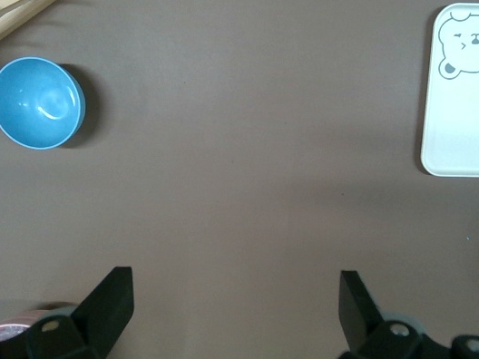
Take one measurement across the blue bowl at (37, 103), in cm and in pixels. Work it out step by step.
True size ~ 13.5 cm
Edge pixels: (10, 138), (62, 68)
Size in the image = sqrt((62 - 10)**2 + (138 - 68)**2) = 87 px
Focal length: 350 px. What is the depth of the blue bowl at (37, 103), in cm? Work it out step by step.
Depth = focal length * true size / size in the image = 350 * 13.5 / 87 = 54.3 cm
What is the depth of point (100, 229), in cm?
60.0
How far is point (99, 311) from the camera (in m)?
0.12
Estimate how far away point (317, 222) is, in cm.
59.3
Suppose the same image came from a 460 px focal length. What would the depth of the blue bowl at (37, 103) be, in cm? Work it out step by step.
Depth = focal length * true size / size in the image = 460 * 13.5 / 87 = 71.4 cm
